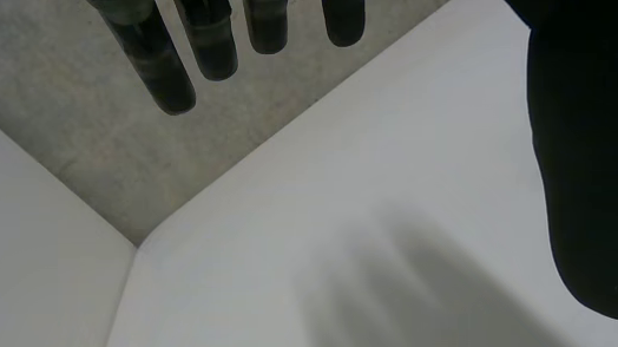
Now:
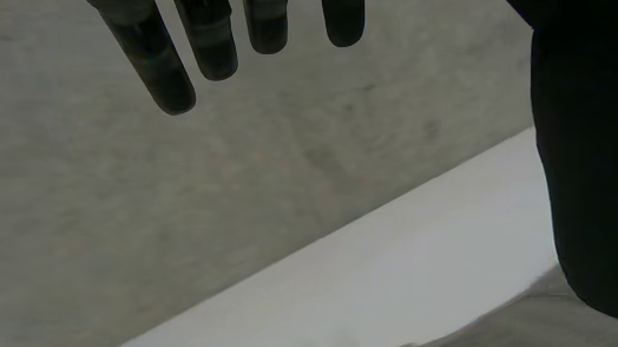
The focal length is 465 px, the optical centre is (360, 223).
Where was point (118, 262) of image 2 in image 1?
[251, 60]
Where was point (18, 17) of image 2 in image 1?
out of view
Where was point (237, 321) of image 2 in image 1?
[376, 90]
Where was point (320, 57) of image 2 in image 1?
out of view
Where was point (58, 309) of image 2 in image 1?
[210, 111]
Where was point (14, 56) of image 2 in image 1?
out of view
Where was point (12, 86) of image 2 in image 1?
out of view
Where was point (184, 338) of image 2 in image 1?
[328, 116]
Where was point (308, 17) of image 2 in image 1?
out of view
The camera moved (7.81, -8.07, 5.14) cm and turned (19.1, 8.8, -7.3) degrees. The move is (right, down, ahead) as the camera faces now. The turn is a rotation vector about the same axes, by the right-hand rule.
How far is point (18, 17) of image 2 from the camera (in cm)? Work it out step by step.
Same point in image 1: out of view, so can't triangulate
Depth by eye ≈ 51.0 cm
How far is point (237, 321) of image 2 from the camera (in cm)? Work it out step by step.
Same point in image 1: (376, 90)
Lens distortion: small
With the camera's turn undone = (376, 90) rotated by (-19.1, -8.8, 7.3) degrees = (311, 247)
Disparity in x = 311 - 237 = 74 px
Pixels from centre = 311 - 360 = -49 px
Depth = (focal length · move right - pixels from centre · move ahead) / disparity = (465 · 7.81 - (-49) · 5.14) / 74 = (3631.65 - (-251.86)) / 74 = 3883.51 / 74 = 52.5 cm
